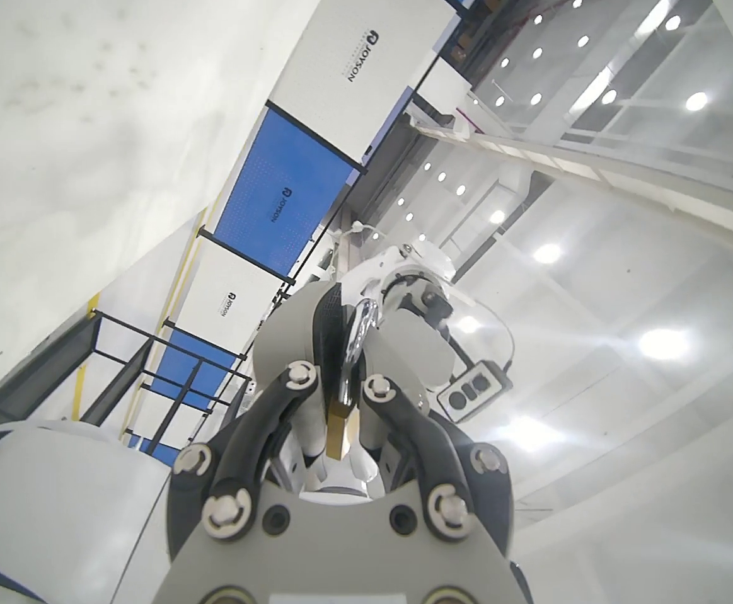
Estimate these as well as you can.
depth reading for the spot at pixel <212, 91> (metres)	0.28
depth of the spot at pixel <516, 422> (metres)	6.71
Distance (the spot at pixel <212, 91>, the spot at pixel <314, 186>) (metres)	2.81
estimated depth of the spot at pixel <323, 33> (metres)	2.29
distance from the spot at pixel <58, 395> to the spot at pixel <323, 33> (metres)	3.34
